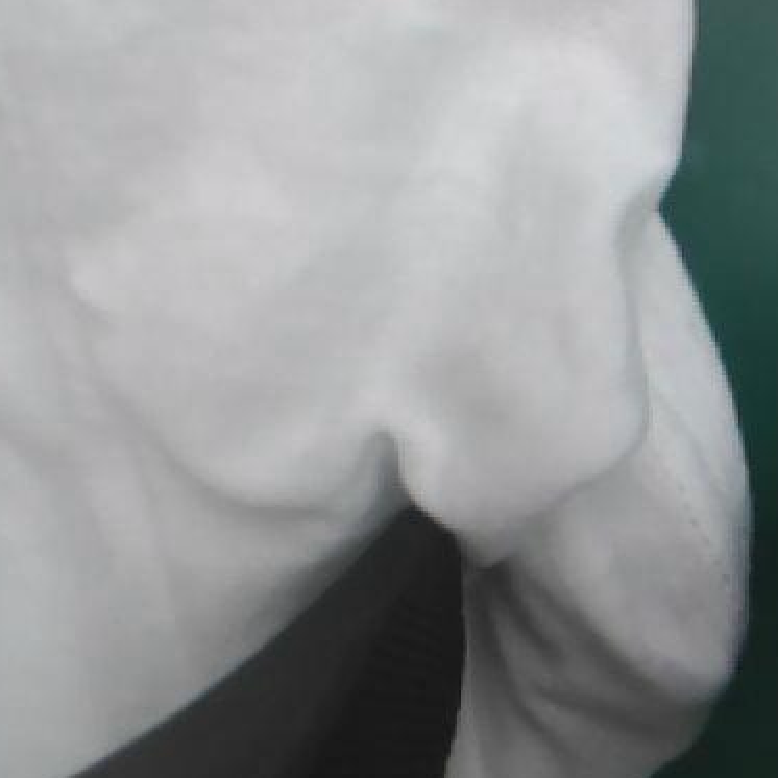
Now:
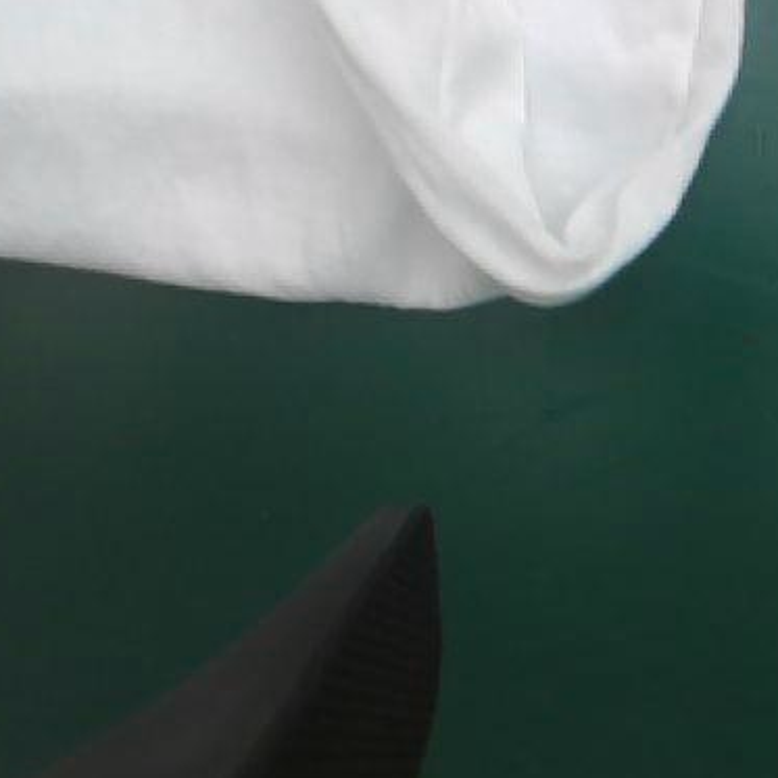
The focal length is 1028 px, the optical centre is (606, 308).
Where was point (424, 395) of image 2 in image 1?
out of view
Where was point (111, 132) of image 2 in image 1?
out of view
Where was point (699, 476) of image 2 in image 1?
out of view
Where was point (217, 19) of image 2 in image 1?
out of view
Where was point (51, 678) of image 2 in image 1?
out of view
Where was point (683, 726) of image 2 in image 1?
out of view
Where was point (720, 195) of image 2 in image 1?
out of view
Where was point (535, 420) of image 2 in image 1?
out of view
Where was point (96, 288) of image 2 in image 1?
out of view
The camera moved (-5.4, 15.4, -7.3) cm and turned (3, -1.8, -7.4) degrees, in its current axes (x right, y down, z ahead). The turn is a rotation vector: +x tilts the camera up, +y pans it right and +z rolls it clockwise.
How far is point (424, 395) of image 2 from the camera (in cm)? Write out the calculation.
Match in image 1: out of view, so can't triangulate
Depth by eye ≈ 23.7 cm
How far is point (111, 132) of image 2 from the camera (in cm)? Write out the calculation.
Match in image 1: out of view, so can't triangulate
Depth by eye ≈ 22.2 cm
